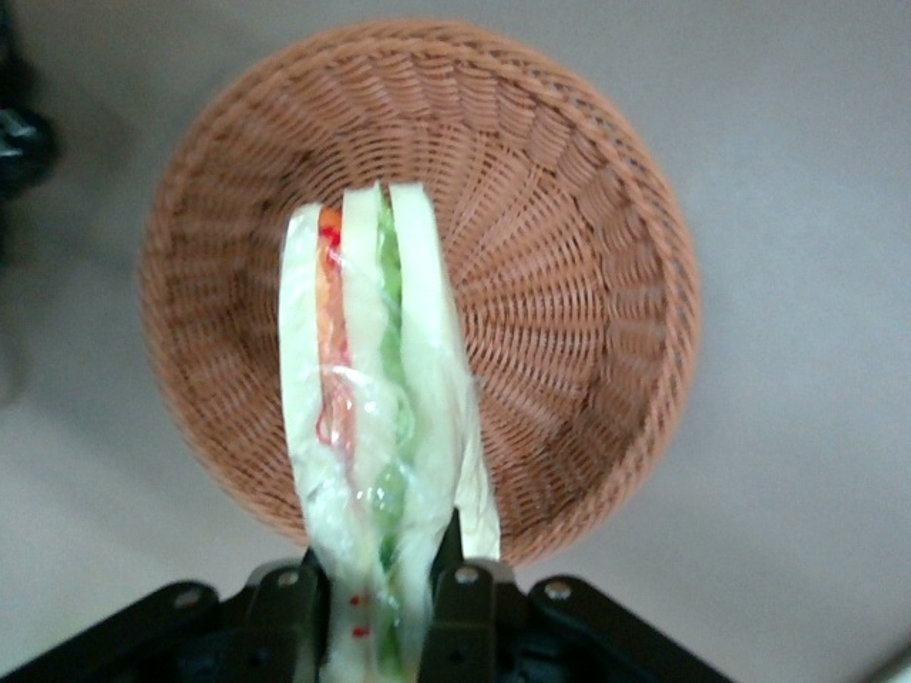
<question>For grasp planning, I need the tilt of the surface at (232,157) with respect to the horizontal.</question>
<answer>57 deg</answer>
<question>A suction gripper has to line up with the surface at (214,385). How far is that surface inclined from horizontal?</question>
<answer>56 deg</answer>
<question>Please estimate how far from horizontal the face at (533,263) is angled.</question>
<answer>2 deg</answer>
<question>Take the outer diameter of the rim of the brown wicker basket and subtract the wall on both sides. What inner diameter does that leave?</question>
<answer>27 centimetres</answer>
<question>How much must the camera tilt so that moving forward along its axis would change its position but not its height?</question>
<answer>72 deg</answer>
